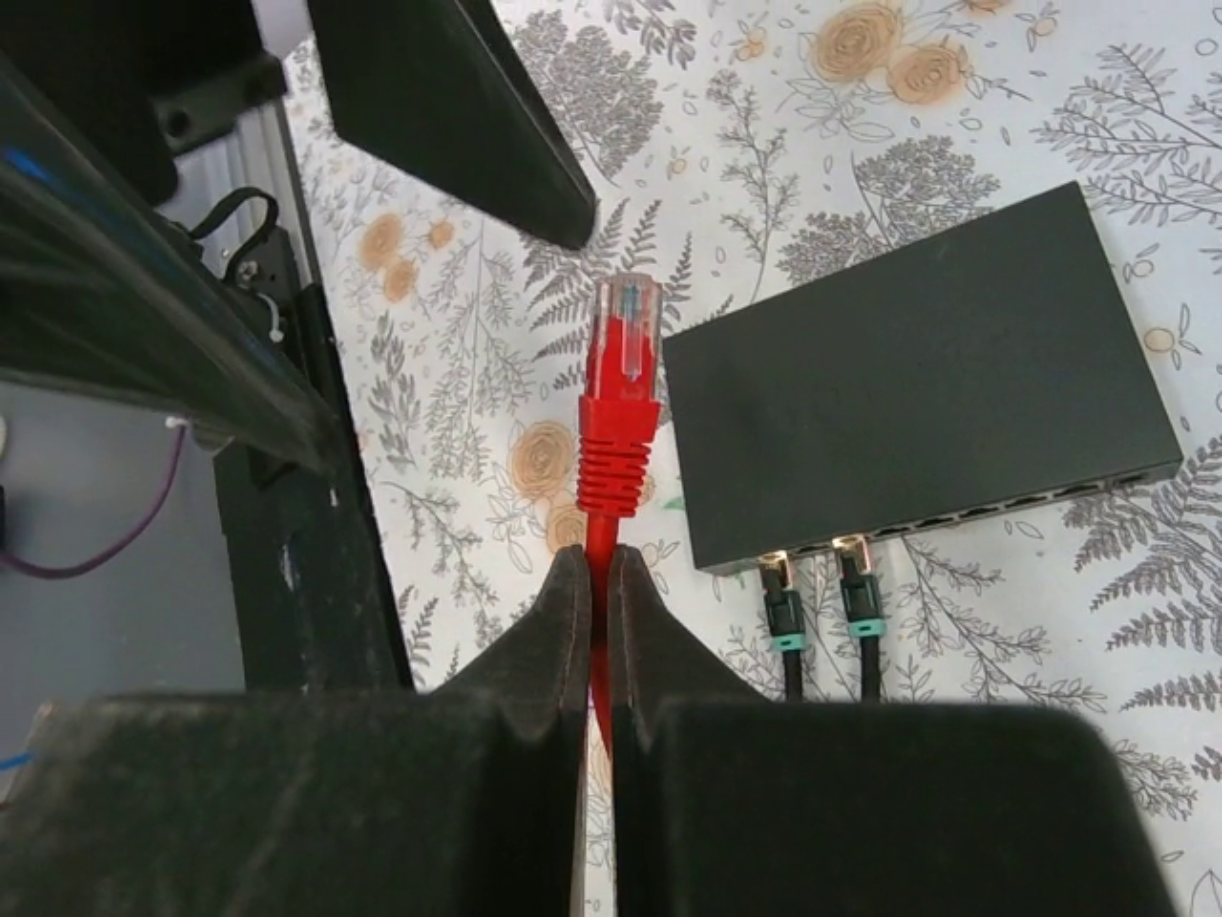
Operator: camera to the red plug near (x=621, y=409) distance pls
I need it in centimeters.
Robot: 13.4 centimeters
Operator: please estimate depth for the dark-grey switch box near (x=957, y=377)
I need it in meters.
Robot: 0.252 meters
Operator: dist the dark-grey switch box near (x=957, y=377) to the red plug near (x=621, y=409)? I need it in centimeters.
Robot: 16.6 centimeters
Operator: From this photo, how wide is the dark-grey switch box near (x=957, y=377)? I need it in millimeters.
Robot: 100 millimeters
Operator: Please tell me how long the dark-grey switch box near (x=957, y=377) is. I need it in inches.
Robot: 6.2 inches
